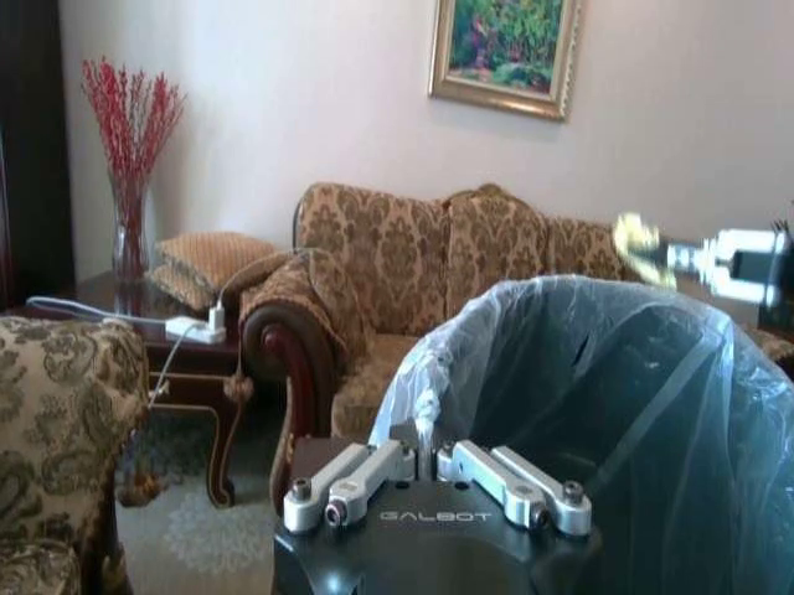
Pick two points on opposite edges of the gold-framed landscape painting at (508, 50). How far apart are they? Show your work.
Actual size ≈ 81.4 cm
Endpoints: (435, 41), (574, 60)
Apparent size = √((574 - 435)² + (60 - 41)²) = 140 px
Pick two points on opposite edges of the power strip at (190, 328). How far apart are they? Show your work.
Actual size ≈ 22.4 cm
Endpoints: (166, 323), (225, 336)
Apparent size = √((225 - 166)² + (336 - 323)²) = 60 px
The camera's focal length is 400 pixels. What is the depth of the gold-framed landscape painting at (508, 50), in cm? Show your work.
Depth = focal length · actual size / apparent size = 400 · 81.4 / 140 = 232.6 cm
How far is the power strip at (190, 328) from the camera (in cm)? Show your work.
Depth = focal length · actual size / apparent size = 400 · 22.4 / 60 = 149.3 cm
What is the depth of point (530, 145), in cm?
237.3
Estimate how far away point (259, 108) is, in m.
2.127
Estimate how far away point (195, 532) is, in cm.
140.2
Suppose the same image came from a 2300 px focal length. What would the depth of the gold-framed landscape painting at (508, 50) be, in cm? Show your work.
Depth = focal length · actual size / apparent size = 2300 · 81.4 / 140 = 1337.3 cm
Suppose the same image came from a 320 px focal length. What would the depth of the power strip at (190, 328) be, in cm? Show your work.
Depth = focal length · actual size / apparent size = 320 · 22.4 / 60 = 119.5 cm
